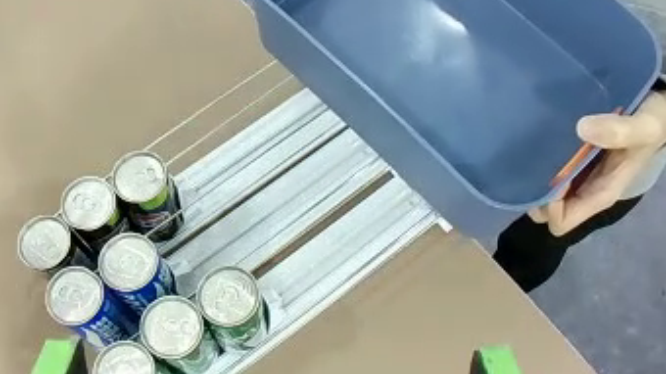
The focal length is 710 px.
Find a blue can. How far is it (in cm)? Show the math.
Location: (134, 269)
Edge pixels: (110, 288), (159, 254)
Size in the image = sqrt((159 - 110)**2 + (288 - 254)**2) = 60 px
True size ~ 5.0 cm
Depth = focal length * true size / size in the image = 710 * 5.0 / 60 = 59.2 cm
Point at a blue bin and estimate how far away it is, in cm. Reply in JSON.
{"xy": [443, 28], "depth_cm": 58.5}
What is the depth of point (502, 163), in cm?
53.1
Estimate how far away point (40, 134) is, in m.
0.806
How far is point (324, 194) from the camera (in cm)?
74.3
